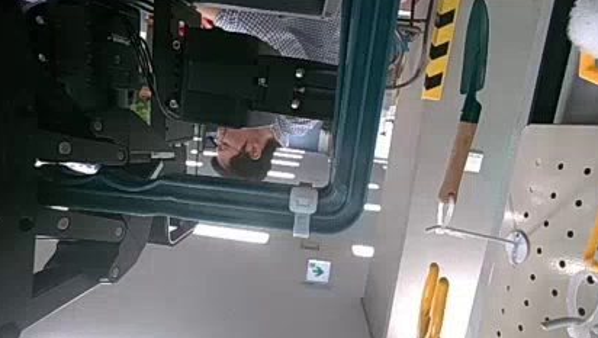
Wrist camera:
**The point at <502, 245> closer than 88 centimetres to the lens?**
Yes

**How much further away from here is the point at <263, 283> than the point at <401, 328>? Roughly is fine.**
Approx. 93 centimetres

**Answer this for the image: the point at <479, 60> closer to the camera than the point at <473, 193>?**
Yes

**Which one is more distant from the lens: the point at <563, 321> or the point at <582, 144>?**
The point at <582, 144>

